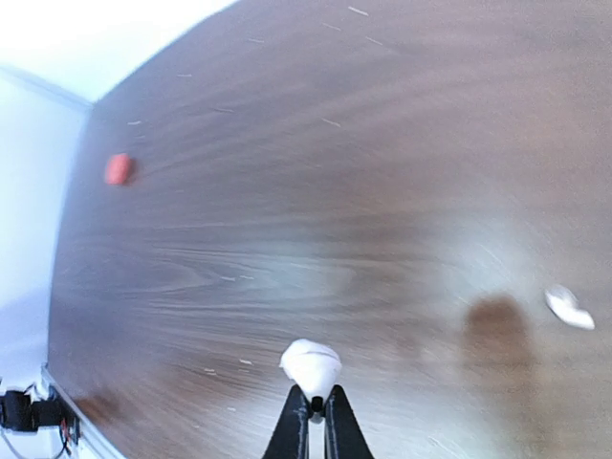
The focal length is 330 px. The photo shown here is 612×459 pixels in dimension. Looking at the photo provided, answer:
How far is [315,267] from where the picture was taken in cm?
24.1

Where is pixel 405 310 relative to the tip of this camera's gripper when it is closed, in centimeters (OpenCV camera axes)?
(6.0, -0.1, 10.7)

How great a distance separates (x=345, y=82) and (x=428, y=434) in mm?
281

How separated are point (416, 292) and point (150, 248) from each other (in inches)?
12.25

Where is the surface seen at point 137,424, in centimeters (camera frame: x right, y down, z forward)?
(-22.0, 24.9, 31.9)

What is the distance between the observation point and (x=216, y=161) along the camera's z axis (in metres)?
0.33

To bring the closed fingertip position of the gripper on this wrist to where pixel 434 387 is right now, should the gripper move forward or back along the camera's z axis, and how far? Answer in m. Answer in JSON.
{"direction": "forward", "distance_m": 0.084}

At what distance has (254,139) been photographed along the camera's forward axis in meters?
0.31

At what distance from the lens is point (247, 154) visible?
30.8 centimetres

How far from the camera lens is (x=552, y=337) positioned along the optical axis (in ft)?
0.48

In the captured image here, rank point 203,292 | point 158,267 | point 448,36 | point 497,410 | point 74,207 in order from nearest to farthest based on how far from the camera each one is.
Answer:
point 497,410 < point 448,36 < point 203,292 < point 158,267 < point 74,207

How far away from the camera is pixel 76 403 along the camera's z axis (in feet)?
1.41

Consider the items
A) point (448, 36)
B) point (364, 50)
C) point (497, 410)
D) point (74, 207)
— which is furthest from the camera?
point (74, 207)

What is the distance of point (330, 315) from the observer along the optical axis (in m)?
0.23

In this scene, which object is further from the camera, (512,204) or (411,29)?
(411,29)

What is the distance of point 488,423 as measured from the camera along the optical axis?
0.15 m

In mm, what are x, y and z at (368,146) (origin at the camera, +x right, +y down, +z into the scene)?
(44, -62, 240)

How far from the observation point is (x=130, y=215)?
41.0 cm

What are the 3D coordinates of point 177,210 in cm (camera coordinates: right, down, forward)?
(-15.2, -1.9, 34.8)

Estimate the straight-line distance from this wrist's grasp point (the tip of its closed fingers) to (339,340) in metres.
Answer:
0.13

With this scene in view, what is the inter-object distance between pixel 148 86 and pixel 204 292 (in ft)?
1.39

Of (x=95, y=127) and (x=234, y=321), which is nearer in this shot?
(x=234, y=321)

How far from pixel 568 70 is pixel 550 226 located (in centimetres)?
12.3

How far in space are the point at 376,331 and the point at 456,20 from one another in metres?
0.26

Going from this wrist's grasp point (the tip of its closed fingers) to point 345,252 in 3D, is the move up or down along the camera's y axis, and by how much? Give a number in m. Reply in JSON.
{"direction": "up", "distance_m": 0.036}

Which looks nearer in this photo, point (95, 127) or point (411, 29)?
point (411, 29)

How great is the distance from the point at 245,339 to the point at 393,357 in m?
0.13
